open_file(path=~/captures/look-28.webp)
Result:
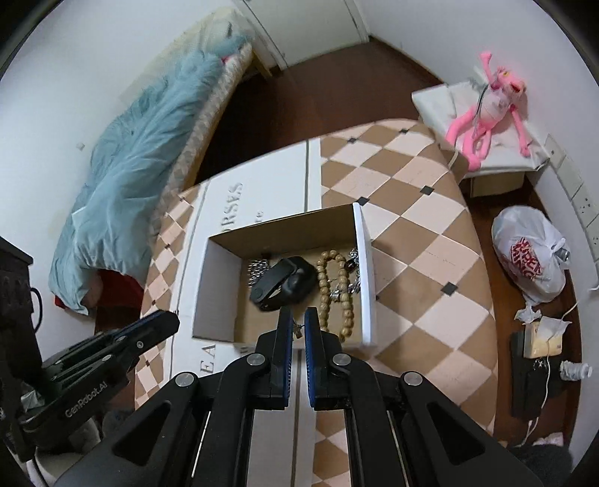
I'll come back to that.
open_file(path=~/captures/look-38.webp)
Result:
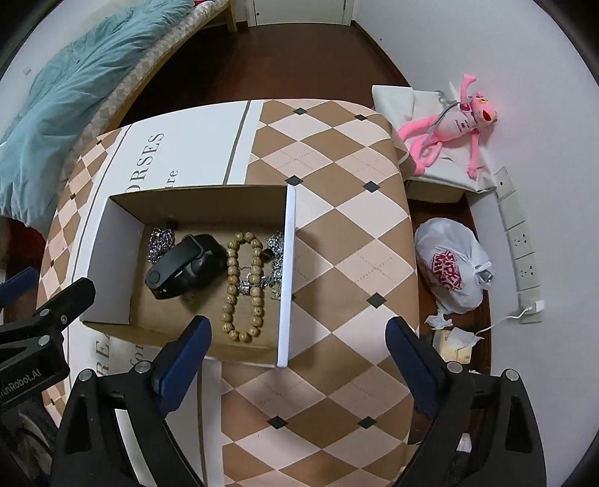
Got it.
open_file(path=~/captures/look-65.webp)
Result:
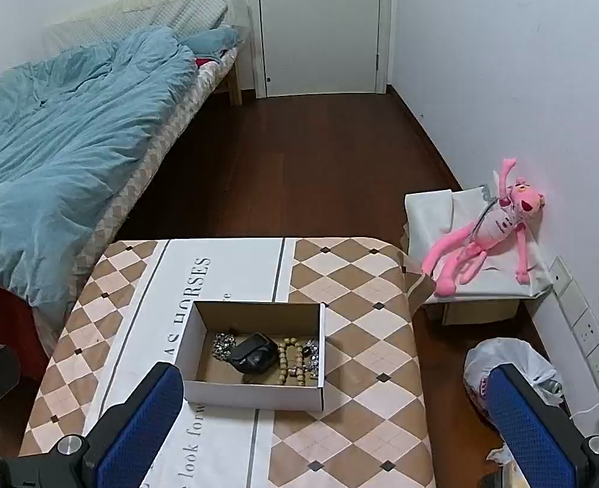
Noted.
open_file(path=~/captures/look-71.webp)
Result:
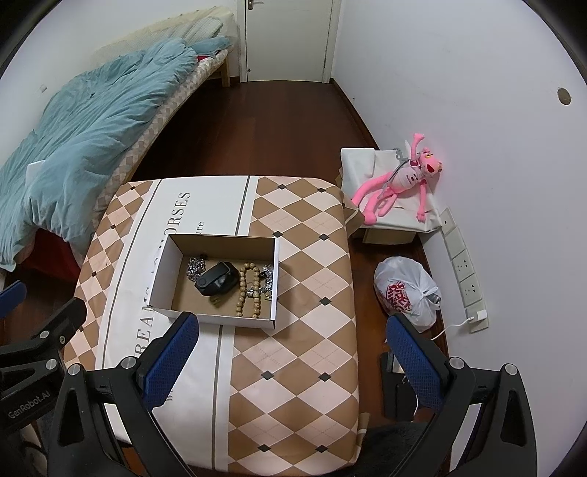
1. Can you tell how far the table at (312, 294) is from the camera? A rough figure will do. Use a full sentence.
Along the camera's viewing axis, the table at (312, 294) is 0.36m out.
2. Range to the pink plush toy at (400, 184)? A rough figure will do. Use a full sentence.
The depth of the pink plush toy at (400, 184) is 0.77m.
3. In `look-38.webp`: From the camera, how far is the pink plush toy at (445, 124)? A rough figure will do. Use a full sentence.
The scene depth at the pink plush toy at (445, 124) is 0.51m.
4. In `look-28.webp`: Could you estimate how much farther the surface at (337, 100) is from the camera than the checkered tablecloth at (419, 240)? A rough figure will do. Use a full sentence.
The range offset of the surface at (337, 100) beyond the checkered tablecloth at (419, 240) is 0.90m.
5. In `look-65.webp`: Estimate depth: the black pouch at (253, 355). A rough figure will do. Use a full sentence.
The distance between the camera and the black pouch at (253, 355) comes out to 0.45m.
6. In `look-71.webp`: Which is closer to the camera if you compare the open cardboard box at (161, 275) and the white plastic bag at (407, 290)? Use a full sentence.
Out of the open cardboard box at (161, 275) and the white plastic bag at (407, 290), closest to the camera is the open cardboard box.
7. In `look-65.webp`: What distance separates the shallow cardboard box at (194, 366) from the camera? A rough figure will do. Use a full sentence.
The range from the camera to the shallow cardboard box at (194, 366) is 0.46m.
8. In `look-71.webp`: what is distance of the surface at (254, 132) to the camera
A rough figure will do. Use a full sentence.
The photo places the surface at (254, 132) at a depth of 1.33m.
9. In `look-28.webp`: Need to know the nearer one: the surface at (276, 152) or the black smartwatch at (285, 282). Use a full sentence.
Comparing how far the surface at (276, 152) and the black smartwatch at (285, 282) are from the camera, the nearer is the black smartwatch at (285, 282).
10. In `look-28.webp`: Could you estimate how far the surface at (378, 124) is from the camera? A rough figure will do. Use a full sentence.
The surface at (378, 124) appears at a camera distance of 0.31m.
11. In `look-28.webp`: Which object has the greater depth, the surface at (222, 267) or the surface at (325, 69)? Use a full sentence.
Seen from the camera, of the surface at (222, 267) and the surface at (325, 69) the further one is the surface at (325, 69).
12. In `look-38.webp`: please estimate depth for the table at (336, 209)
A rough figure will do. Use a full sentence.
The estimated depth of the table at (336, 209) from the camera is 0.23m.
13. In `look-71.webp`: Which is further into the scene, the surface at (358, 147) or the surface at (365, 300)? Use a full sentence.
Of the surface at (358, 147) and the surface at (365, 300), the more remote from the camera is the surface at (358, 147).
